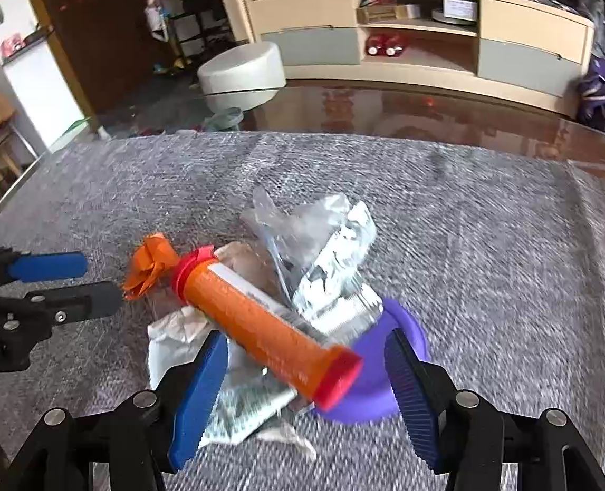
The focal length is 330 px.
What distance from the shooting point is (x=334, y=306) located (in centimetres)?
15.5

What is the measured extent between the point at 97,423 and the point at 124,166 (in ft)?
1.209

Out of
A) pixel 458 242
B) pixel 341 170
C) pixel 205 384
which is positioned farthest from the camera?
pixel 341 170

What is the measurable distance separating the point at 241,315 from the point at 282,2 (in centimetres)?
146.5

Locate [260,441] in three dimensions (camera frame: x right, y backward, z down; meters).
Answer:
(-0.022, -0.143, 0.099)

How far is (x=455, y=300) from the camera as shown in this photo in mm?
174

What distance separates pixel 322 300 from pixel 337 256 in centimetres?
2.2

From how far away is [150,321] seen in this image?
199 mm

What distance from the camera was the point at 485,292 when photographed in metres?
0.173

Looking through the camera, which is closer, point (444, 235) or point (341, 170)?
point (444, 235)

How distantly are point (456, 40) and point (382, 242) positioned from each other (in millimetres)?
1518

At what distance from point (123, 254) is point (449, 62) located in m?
1.433

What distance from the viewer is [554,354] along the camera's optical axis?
5.38 inches

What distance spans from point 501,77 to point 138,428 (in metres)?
1.466

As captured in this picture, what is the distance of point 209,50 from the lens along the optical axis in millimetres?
1730

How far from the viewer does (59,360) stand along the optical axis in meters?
0.190

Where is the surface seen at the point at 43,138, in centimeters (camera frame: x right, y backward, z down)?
(-138.1, -125.7, -58.8)

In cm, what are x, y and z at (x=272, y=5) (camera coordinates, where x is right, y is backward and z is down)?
(-13.1, -113.8, -105.8)

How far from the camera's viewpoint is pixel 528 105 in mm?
1032

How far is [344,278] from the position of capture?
0.513ft

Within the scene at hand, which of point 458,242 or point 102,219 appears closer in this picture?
point 458,242

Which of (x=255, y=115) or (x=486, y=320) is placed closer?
(x=486, y=320)

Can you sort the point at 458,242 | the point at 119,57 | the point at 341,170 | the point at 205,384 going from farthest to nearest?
the point at 119,57
the point at 341,170
the point at 458,242
the point at 205,384
